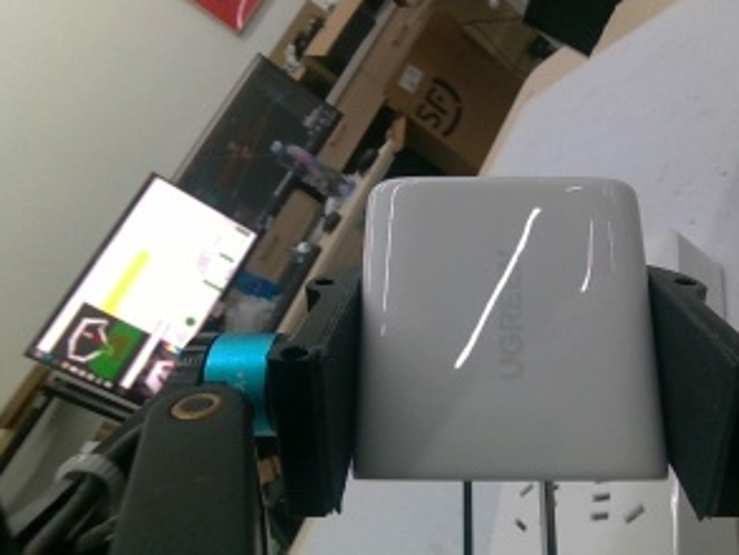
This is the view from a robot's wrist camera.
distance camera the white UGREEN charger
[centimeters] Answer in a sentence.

It's roughly 7 centimeters from the lens.

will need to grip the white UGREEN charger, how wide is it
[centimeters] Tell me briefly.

Around 4 centimeters across.

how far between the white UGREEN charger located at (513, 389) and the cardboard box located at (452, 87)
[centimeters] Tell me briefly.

Best guess: 271 centimeters.

